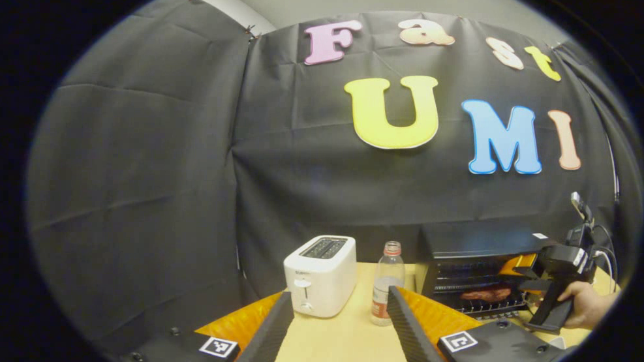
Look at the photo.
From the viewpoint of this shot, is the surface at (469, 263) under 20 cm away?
Nope
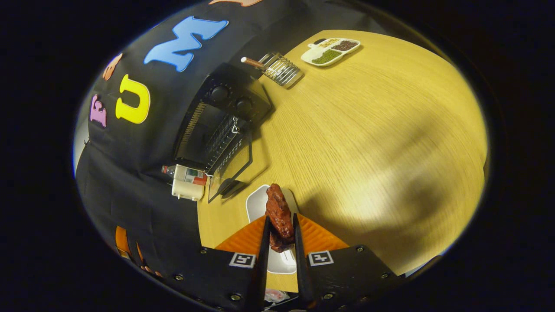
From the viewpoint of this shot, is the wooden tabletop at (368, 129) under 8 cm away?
Nope
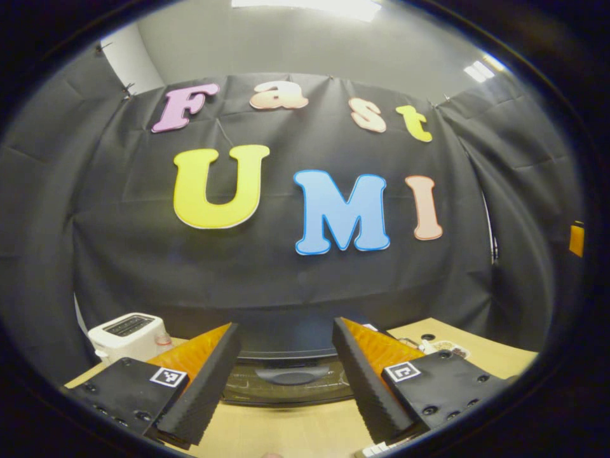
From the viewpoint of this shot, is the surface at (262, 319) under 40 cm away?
Nope
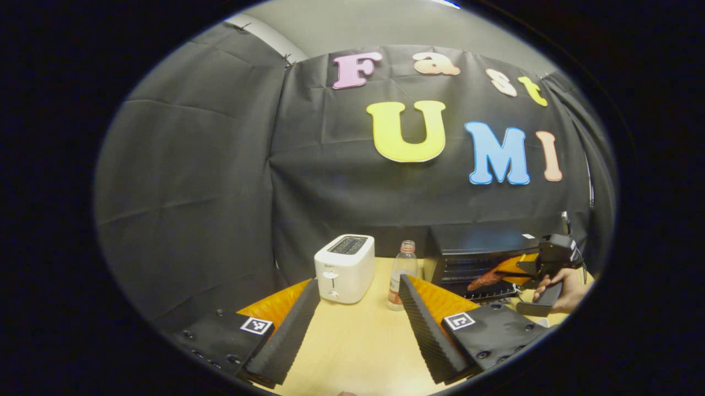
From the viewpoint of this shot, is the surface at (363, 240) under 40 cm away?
Nope
